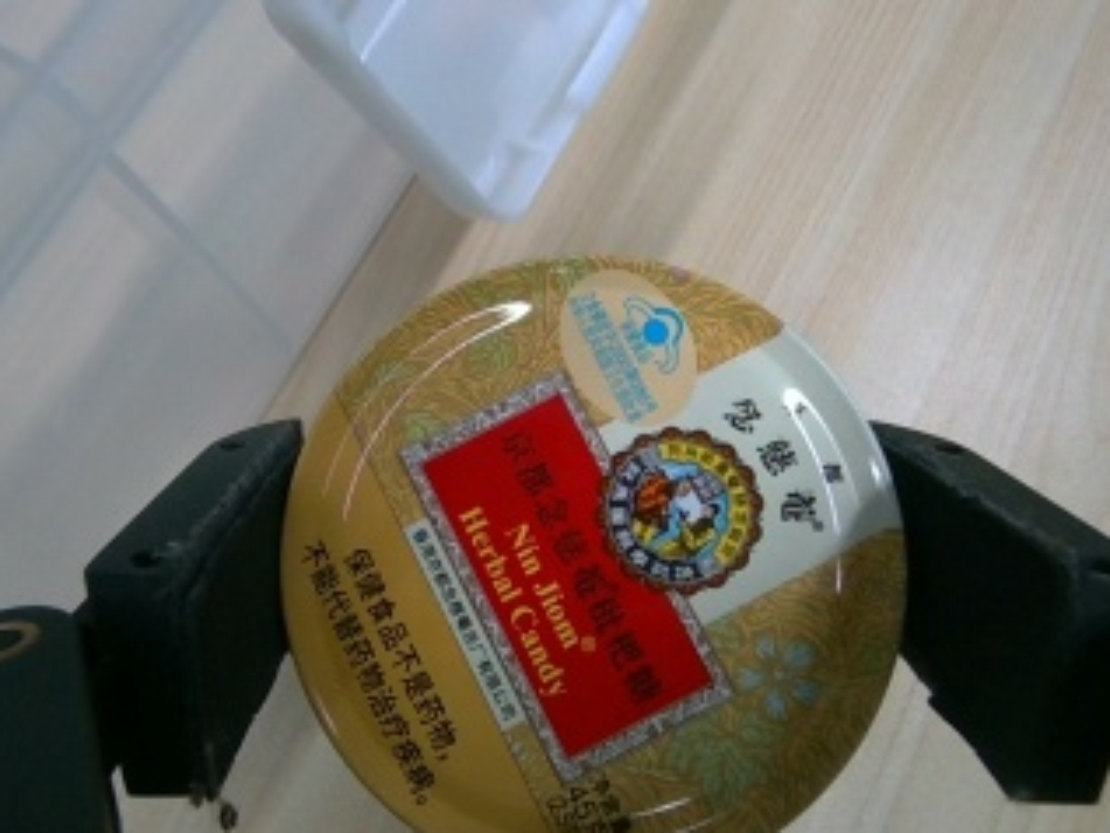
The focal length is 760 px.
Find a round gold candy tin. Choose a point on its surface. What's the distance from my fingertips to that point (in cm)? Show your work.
Where the fingertips would meet: at (576, 470), depth ~ 11.4 cm
Round gold candy tin: at (597, 537), depth ~ 7.7 cm
Ahead = object depth - fingertip depth = 7.7 - 11.4 = -3.7 cm
Right of the fingertips ~ -0.1 cm
Down from the fingertips ~ 0.4 cm
Distance = sqrt(ahead**2 + right**2 + down**2) = sqrt((-3.7)**2 + (-0.1)**2 + 0.4**2) = 3.7 cm
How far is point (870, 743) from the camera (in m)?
0.156
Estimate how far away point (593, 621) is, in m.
0.076
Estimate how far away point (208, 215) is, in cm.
18.0
